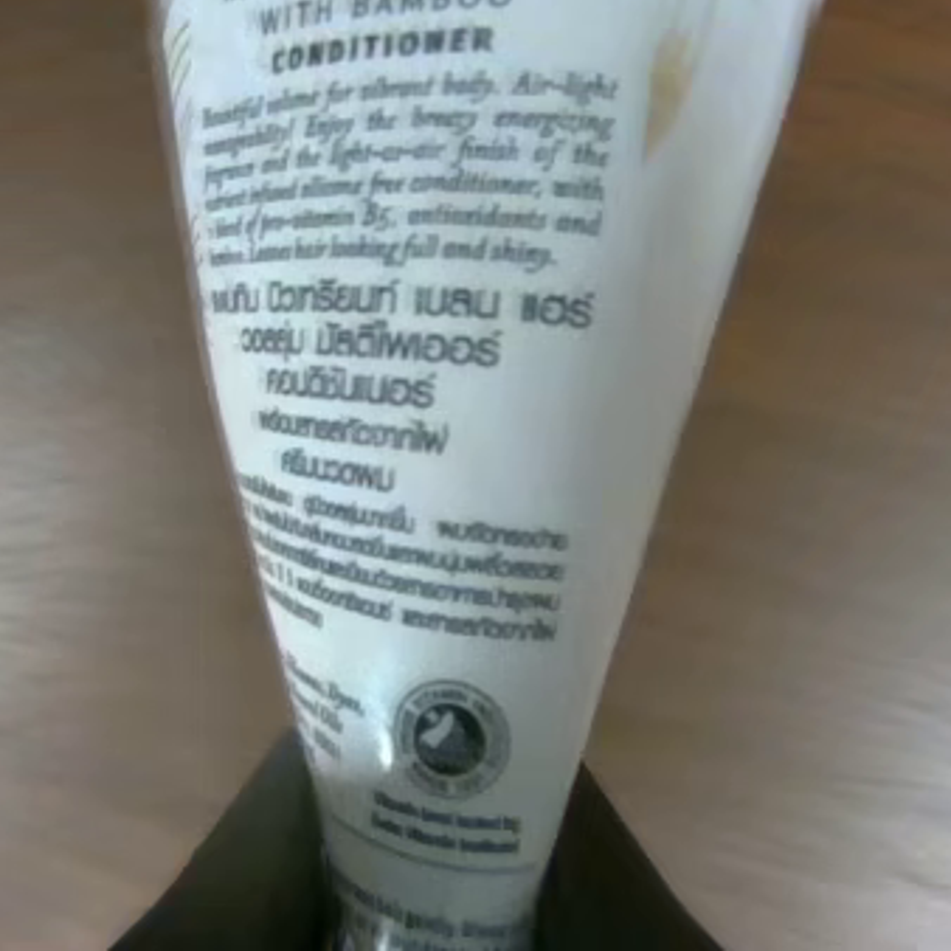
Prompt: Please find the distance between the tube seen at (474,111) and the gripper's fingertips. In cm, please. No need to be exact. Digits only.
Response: 7

